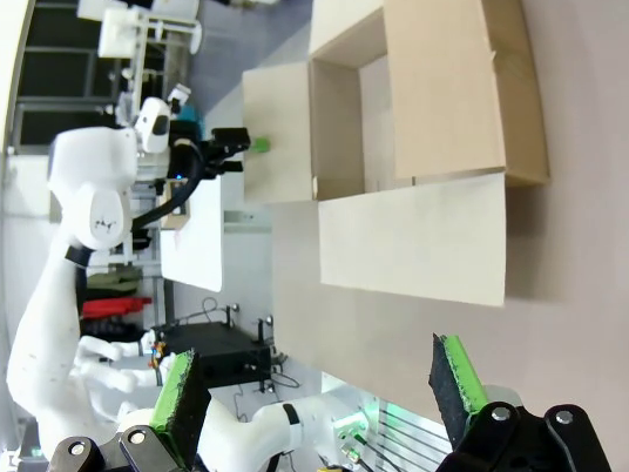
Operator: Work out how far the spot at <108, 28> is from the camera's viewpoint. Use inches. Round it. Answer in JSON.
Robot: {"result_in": 166}
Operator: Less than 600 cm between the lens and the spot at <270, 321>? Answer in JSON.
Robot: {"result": true}
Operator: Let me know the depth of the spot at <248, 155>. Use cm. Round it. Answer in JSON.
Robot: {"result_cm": 77}
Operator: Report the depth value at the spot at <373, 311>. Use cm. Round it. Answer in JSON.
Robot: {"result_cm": 72}
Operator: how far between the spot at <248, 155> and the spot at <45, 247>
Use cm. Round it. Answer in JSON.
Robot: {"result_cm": 549}
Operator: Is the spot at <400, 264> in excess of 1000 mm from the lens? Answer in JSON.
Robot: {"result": false}
